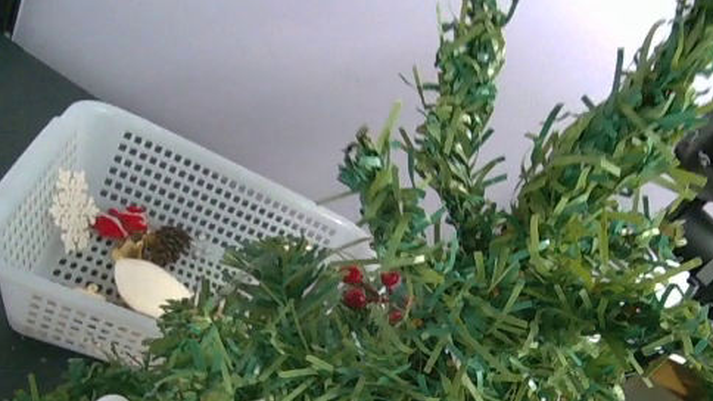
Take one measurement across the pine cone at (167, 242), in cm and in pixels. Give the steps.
Actual size ≈ 4.5 cm
Opposite edges: (149, 259), (182, 230)
Size in the image = √((182 − 149)² + (259 − 230)²) = 44 px
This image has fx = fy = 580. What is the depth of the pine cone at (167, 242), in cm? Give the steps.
Distance = focal length × actual size / size in the image = 580 × 4.5 / 44 = 59.3 cm
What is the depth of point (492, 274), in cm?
14.4
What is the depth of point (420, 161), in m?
0.155
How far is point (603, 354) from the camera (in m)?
0.174
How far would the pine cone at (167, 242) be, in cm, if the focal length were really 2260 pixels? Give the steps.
Distance = focal length × actual size / size in the image = 2260 × 4.5 / 44 = 231.1 cm
